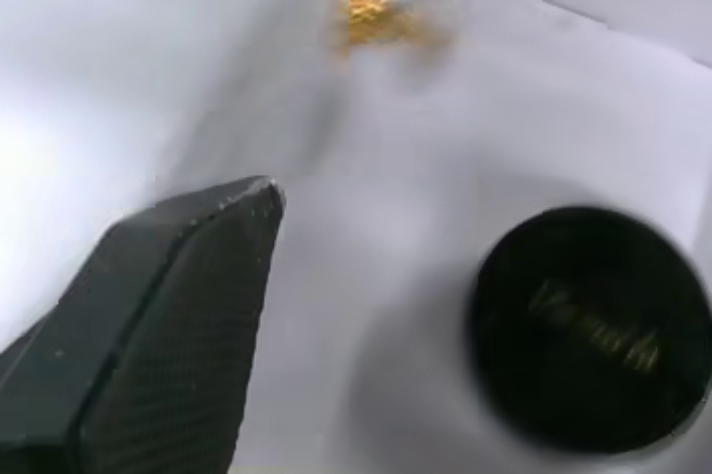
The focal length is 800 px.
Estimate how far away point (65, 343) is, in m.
0.061
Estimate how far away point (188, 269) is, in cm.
7.2
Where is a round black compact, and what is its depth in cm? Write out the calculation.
Pixel: (591, 329)
Opposite edges: (590, 208), (590, 454)
Size in pixels = 454 − 208 = 246 px
Physical size ≈ 4.6 cm
Depth = focal length × physical size / size in pixels = 800 × 4.6 / 246 = 15.0 cm
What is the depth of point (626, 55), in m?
0.216
